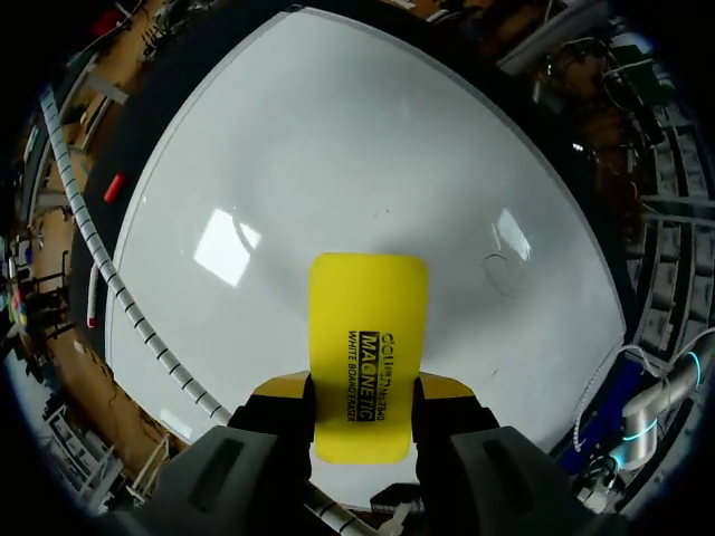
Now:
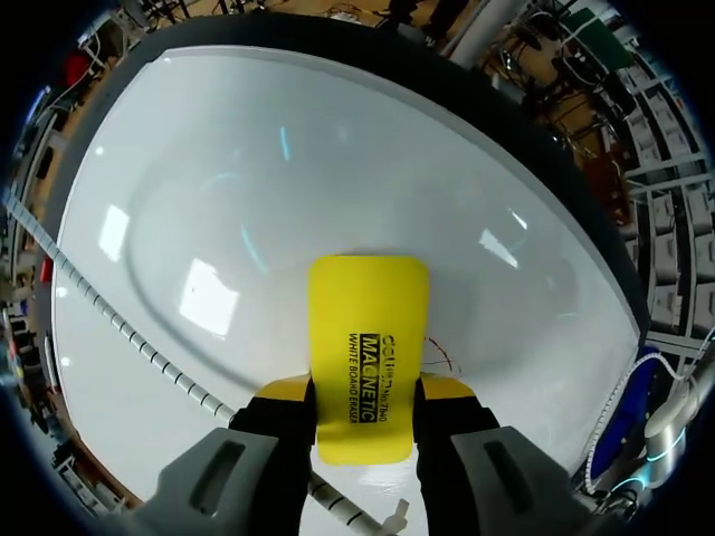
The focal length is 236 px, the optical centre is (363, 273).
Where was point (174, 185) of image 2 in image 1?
[367, 132]
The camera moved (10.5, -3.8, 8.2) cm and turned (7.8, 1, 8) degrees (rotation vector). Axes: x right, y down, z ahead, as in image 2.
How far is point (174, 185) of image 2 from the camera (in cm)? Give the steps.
Same point in image 1: (367, 132)
Lens distortion: too large to triangulate
Depth by eye ≈ 10.6 cm
